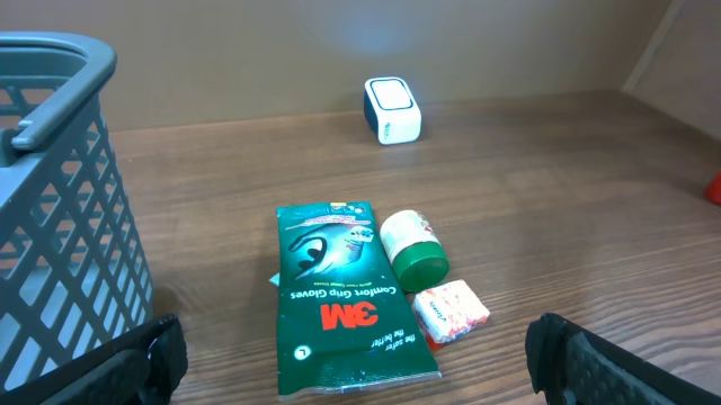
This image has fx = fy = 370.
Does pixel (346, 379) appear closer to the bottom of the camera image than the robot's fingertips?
Yes.
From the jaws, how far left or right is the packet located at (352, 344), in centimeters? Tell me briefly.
Just about 0.9 cm to the left.
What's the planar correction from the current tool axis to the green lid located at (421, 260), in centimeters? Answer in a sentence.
It's 6.8 cm to the right and 16.9 cm down in the gripper's frame.
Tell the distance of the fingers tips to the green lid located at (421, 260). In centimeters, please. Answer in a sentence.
I'd put it at 33.0 cm.
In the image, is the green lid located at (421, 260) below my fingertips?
No.
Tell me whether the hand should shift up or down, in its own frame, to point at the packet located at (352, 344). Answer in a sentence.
In the gripper's own frame, pointing straight at the packet located at (352, 344) requires the gripper to move down.
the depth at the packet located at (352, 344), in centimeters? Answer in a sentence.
It's 33.7 cm away.
